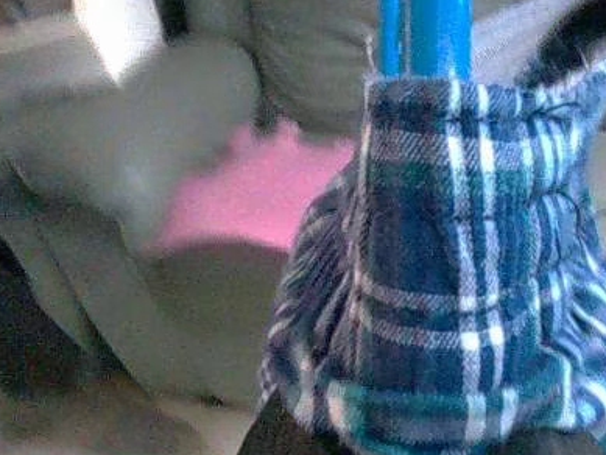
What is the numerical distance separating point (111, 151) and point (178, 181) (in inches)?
4.42

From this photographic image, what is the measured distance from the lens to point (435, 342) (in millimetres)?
59

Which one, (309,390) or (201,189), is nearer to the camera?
(309,390)

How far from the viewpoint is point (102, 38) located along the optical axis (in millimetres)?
1061

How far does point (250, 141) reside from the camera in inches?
45.58

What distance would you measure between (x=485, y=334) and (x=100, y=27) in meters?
1.098

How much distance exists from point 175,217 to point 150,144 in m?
0.126

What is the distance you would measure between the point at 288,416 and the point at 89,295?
1036 millimetres

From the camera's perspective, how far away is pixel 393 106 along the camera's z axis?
5.9 cm

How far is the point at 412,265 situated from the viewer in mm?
59

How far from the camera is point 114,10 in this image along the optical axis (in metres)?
1.121

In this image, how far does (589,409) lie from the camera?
0.072m

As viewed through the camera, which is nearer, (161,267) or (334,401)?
(334,401)

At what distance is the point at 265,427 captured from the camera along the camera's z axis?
70 millimetres

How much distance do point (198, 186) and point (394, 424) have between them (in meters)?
0.956

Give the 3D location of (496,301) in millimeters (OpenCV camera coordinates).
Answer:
(19, 7, 61)

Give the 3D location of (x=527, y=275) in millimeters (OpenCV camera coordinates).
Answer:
(23, 5, 64)

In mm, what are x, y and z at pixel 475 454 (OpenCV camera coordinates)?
(17, 23, 61)

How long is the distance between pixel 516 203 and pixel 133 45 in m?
1.215

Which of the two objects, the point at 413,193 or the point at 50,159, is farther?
the point at 50,159

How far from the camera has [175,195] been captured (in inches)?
38.24
